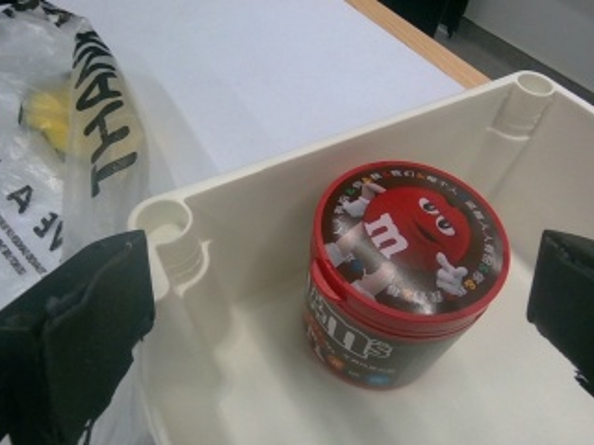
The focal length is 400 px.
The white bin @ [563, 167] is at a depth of 18.7cm.
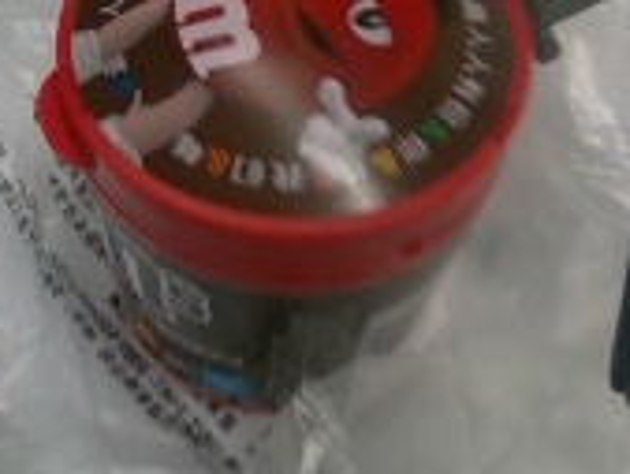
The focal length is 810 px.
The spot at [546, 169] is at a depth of 15.5cm.
